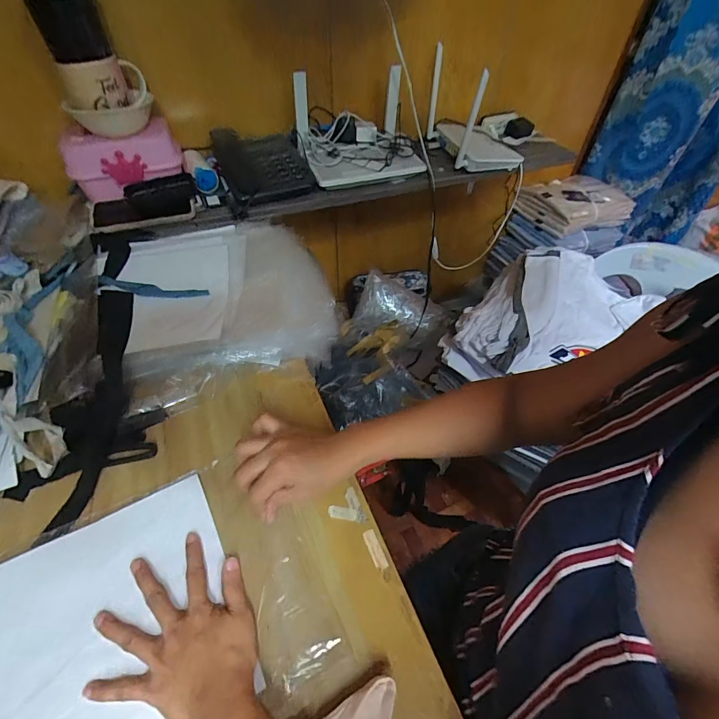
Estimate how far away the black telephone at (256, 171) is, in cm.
71.3
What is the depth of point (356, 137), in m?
0.666
